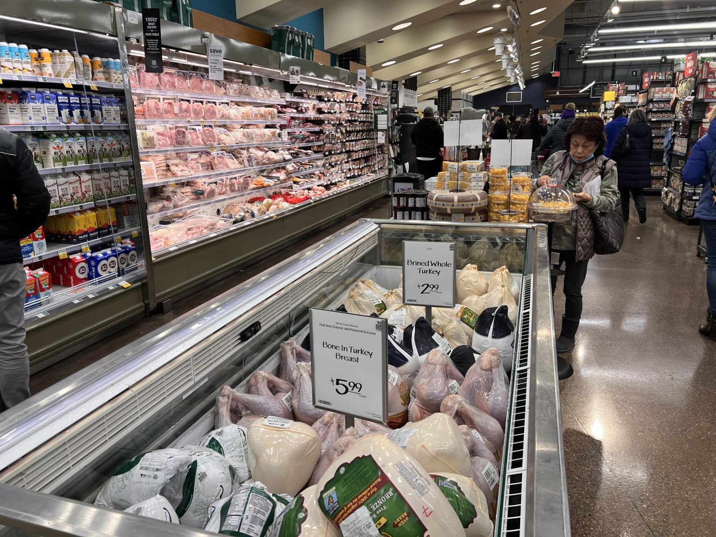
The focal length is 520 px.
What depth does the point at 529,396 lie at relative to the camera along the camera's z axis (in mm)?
1225

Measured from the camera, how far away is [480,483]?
1276 mm

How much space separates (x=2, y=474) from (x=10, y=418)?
152 millimetres

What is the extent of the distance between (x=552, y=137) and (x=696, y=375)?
6.71m

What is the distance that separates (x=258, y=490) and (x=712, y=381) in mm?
3578

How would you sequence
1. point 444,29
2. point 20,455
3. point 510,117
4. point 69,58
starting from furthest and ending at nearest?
point 510,117 → point 444,29 → point 69,58 → point 20,455

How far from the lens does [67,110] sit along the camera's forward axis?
3822 mm

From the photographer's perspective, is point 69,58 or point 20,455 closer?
point 20,455

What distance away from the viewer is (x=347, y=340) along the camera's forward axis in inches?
51.3

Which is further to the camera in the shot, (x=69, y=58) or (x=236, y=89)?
(x=236, y=89)

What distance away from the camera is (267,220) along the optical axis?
661 centimetres

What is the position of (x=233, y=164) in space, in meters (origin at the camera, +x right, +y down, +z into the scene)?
(-1.50, -1.26, 6.29)

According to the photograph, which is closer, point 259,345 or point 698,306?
point 259,345

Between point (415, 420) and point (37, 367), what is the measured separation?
3182 mm

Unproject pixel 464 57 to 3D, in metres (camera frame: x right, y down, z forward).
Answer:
(3.56, -7.06, 17.36)

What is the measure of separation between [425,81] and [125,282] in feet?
57.1

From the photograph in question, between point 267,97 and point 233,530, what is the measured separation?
265 inches

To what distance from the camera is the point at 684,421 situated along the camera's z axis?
120 inches

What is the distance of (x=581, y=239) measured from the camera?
3439 mm

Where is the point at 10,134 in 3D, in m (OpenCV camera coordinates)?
(-1.81, -0.69, 2.71)

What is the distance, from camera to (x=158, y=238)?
4930 millimetres

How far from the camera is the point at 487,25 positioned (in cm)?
1295

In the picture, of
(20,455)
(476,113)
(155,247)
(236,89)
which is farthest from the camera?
(476,113)
